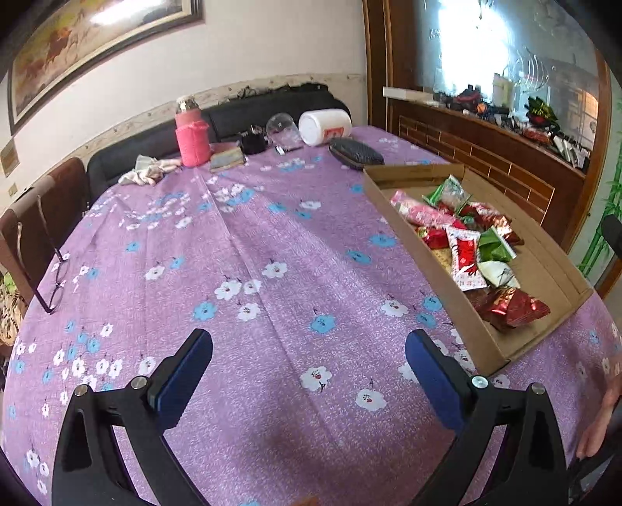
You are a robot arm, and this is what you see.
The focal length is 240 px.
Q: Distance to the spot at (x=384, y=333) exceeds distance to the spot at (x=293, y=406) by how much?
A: about 0.035 meters
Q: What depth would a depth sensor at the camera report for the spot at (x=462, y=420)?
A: about 0.050 meters
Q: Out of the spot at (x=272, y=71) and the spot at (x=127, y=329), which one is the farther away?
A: the spot at (x=272, y=71)
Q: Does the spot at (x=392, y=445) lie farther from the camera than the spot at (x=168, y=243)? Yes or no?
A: no
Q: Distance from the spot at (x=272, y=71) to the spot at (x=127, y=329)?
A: about 1.759 meters
